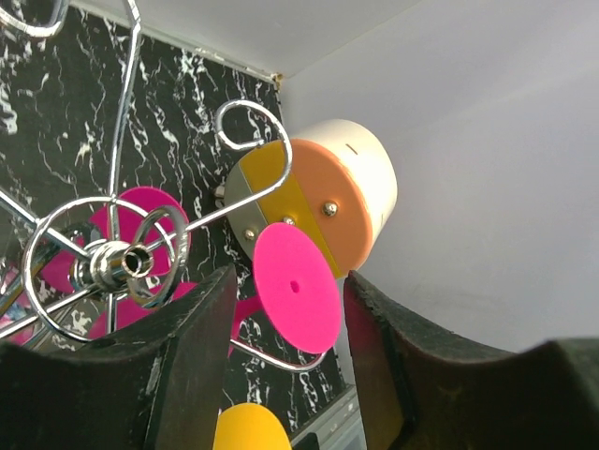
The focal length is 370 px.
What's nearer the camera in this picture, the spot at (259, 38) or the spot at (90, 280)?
The spot at (90, 280).
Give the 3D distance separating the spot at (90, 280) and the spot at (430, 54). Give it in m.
Roughly 0.73 metres.
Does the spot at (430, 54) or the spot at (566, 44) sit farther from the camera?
The spot at (430, 54).
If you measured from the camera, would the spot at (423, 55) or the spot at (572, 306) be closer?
The spot at (572, 306).
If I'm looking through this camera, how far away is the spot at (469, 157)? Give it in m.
Roughly 0.65 metres.
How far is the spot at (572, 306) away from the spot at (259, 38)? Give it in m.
Roughly 0.73 metres.
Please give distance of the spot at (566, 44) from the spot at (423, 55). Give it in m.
Roughly 0.22 metres.
